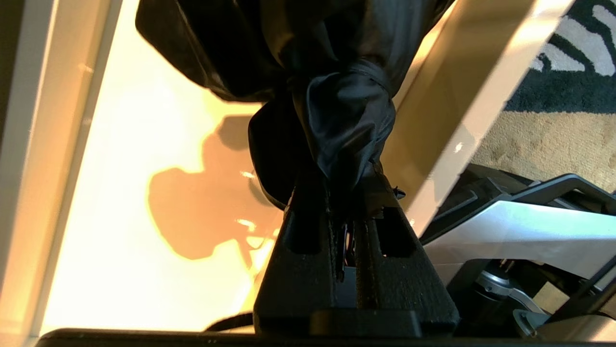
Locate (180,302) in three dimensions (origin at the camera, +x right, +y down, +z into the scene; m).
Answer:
(-0.134, 0.133, 0.319)

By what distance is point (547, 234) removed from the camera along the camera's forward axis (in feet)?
1.493

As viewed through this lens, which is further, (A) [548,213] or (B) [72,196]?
(A) [548,213]

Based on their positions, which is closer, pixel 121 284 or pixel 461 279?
pixel 121 284

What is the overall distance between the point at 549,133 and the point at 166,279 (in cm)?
80.6

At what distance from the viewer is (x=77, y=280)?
28.1cm

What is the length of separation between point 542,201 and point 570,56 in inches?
14.63

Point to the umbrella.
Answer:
(336,111)

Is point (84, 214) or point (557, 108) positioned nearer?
point (84, 214)

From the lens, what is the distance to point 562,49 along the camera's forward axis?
605mm

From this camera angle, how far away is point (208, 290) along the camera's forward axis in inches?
12.57

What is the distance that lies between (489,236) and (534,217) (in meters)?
0.080

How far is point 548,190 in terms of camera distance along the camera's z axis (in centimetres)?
44.7

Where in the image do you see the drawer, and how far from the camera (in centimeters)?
(96, 217), 25.5 centimeters

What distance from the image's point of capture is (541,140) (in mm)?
692

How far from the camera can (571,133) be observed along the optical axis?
70.6 centimetres

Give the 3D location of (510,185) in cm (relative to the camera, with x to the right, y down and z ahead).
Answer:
(29.9, 1.7, 45.6)

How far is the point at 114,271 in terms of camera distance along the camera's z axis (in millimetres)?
286

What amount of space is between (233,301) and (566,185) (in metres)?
0.491
